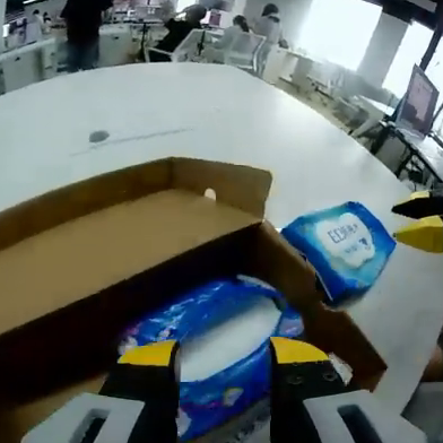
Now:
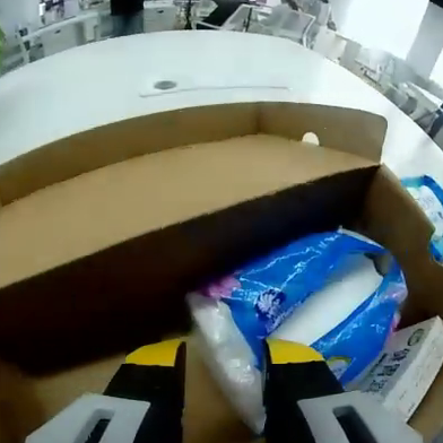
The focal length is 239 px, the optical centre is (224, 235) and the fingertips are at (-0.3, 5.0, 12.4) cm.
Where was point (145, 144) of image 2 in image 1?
[75, 209]
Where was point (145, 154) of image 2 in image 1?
[76, 217]
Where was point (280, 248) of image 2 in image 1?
[187, 295]
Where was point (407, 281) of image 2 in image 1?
[303, 318]
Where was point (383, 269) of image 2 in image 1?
[282, 307]
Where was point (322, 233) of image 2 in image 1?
[223, 280]
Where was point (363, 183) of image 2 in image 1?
[252, 236]
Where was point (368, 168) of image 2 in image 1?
[251, 226]
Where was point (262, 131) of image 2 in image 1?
[174, 187]
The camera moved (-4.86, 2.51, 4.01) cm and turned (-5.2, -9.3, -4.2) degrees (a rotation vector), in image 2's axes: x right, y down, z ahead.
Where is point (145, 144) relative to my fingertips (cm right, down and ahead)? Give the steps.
Same point in image 1: (75, 209)
Lens distortion: too large to triangulate
Estimated depth ≈ 20.5 cm
Right of the camera ≈ -7.5 cm
Down from the camera ≈ -8.6 cm
From the fingertips = (right, down, depth) - fingertips = (-7.5, -8.6, 20.5) - (-0.3, 5.0, 12.4) = (-7.2, -13.6, 8.1) cm
If I closed now, would that point be between the fingertips? no
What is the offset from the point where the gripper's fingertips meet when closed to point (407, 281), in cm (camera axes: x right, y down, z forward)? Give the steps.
Same point in image 1: (303, 318)
Lens distortion: too large to triangulate
Estimated depth ≈ 13.9 cm
Right of the camera ≈ 13.8 cm
Down from the camera ≈ 3.5 cm
From the fingertips = (right, down, depth) - fingertips = (13.8, 3.5, 13.9) - (-0.3, 5.0, 12.4) = (14.1, -1.5, 1.5) cm
If I closed now, would that point be between the fingertips? no
